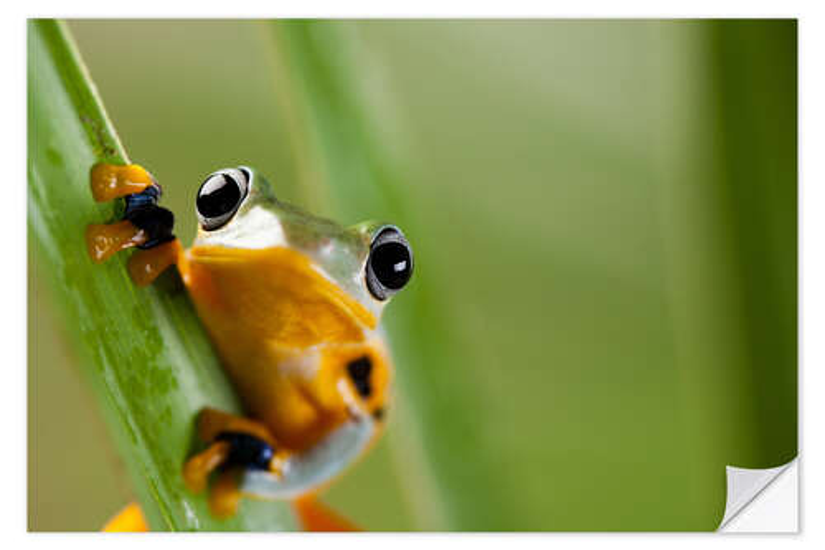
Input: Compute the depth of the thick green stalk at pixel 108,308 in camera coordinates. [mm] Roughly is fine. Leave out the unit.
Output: 138
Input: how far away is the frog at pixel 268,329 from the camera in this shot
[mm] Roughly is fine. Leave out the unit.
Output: 160
